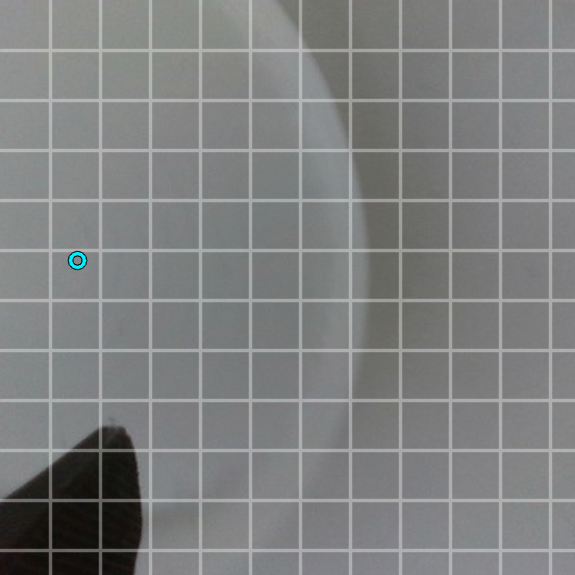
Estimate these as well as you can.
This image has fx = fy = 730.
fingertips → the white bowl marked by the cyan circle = 0.111 metres
